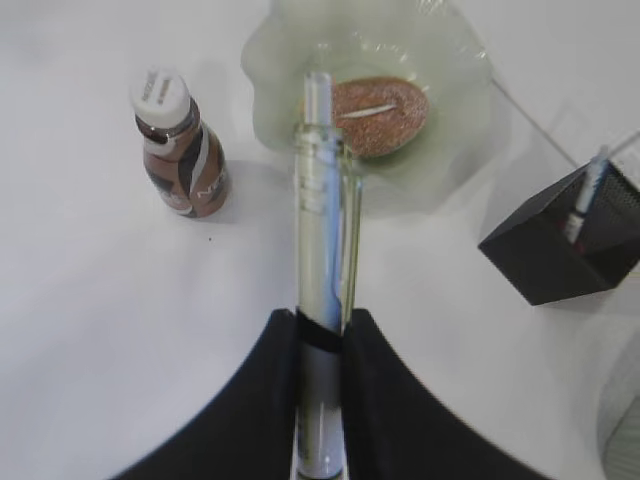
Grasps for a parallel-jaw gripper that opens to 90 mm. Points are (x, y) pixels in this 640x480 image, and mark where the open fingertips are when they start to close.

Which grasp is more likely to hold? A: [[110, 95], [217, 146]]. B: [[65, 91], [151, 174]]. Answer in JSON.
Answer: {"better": "A", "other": "misses"}

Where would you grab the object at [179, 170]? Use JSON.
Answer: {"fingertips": [[141, 174], [191, 61]]}

